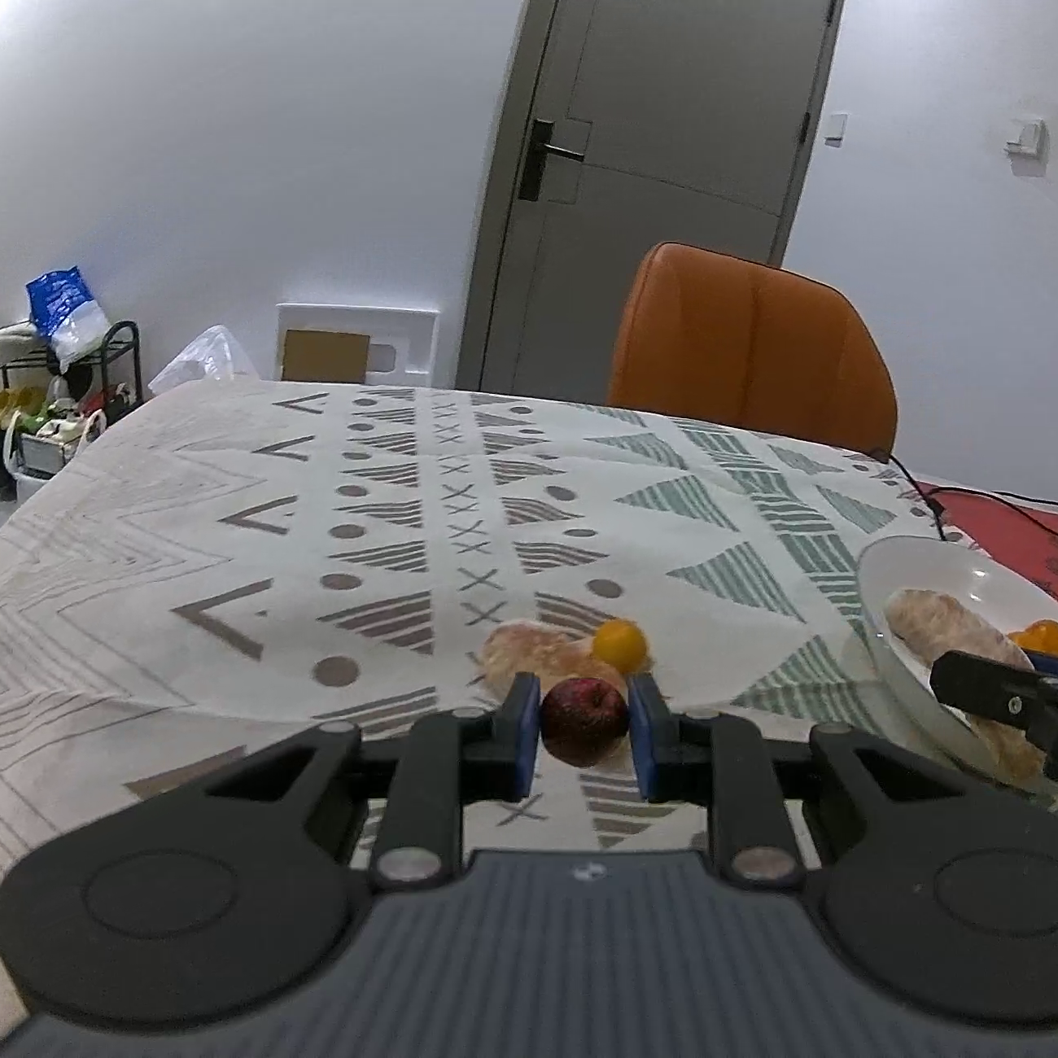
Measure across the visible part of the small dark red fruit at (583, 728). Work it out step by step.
Physical span ≈ 2.0 cm
Endpoints: (583, 677), (583, 767)
Apparent span = 767 − 677 = 90 px
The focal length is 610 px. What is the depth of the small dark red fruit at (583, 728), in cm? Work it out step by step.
Depth = focal length × physical span / apparent span = 610 × 2.0 / 90 = 13.6 cm
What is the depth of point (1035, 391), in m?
0.830
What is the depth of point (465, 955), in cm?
4.6
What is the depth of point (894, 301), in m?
1.187
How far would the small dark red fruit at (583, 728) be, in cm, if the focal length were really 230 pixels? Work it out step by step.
Depth = focal length × physical span / apparent span = 230 × 2.0 / 90 = 5.1 cm
